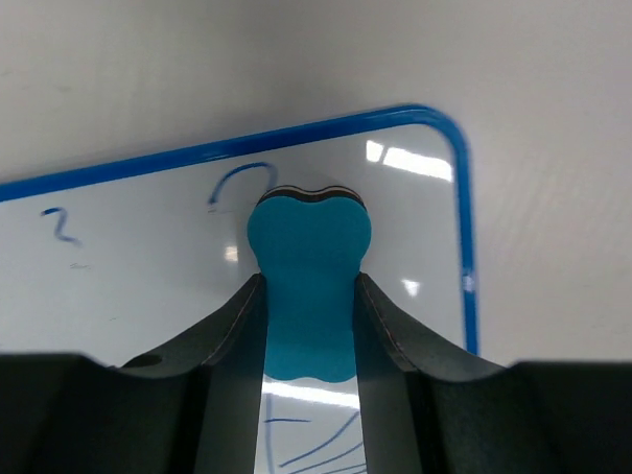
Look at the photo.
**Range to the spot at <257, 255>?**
~13.3 cm

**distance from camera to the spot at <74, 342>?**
~16.8 cm

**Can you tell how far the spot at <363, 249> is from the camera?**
~13.2 cm

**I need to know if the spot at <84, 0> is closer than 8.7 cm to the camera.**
No

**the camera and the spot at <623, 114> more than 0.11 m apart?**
Yes

